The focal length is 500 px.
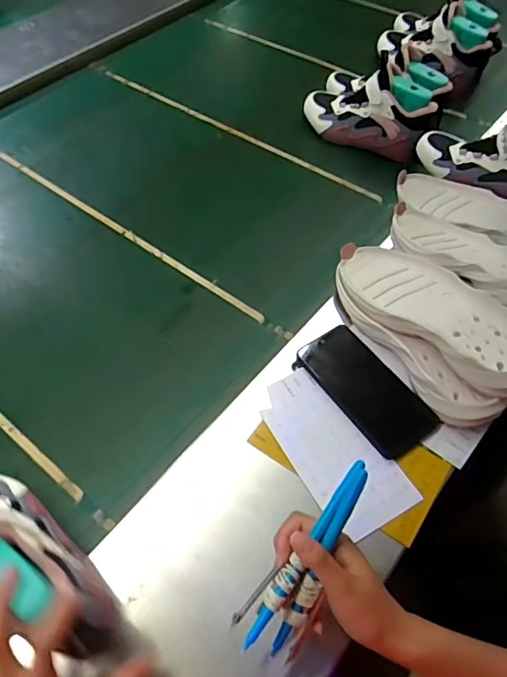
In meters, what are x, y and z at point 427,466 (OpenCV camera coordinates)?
(0.178, 0.131, 0.513)

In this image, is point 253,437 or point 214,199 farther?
point 214,199

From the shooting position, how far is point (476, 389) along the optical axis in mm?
527

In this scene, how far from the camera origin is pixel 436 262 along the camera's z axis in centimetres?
61.5

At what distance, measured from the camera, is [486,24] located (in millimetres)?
860

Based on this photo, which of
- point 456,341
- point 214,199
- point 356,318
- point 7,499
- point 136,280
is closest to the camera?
point 7,499

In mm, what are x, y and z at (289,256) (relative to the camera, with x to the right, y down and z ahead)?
(57, -127, 780)

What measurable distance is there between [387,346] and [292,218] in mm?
320

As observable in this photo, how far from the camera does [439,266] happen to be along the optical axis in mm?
607

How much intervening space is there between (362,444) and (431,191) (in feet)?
1.294

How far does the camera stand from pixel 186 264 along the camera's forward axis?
730 millimetres

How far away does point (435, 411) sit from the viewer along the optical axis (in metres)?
0.546

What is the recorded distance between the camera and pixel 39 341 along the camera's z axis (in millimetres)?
670

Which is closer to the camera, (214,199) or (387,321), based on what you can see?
(387,321)

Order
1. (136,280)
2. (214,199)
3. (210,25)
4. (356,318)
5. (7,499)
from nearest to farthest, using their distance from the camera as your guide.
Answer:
(7,499), (356,318), (136,280), (214,199), (210,25)

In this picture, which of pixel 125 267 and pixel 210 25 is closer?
pixel 125 267

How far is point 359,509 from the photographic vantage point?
49.7cm

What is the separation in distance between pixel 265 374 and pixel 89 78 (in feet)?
2.517

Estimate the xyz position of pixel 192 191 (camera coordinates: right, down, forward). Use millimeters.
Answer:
(-100, -243, 836)

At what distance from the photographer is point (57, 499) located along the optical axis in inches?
21.34

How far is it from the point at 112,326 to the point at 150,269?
0.102 m

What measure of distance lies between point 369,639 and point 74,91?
1.019 meters
